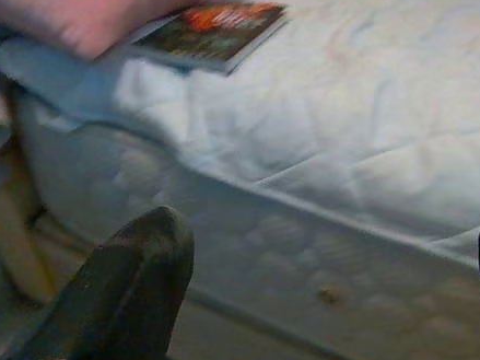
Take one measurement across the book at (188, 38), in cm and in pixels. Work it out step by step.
Actual span ≈ 17.3 cm
Edges: (133, 38), (268, 38)
Span in the image = 268 - 133 = 135 px
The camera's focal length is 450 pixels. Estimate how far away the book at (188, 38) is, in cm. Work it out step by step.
Depth = focal length × actual span / span in the image = 450 × 17.3 / 135 = 57.7 cm
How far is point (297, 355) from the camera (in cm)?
59.8
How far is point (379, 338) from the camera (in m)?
0.504
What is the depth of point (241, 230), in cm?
52.0
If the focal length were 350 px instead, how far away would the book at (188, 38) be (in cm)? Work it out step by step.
Depth = focal length × actual span / span in the image = 350 × 17.3 / 135 = 44.9 cm
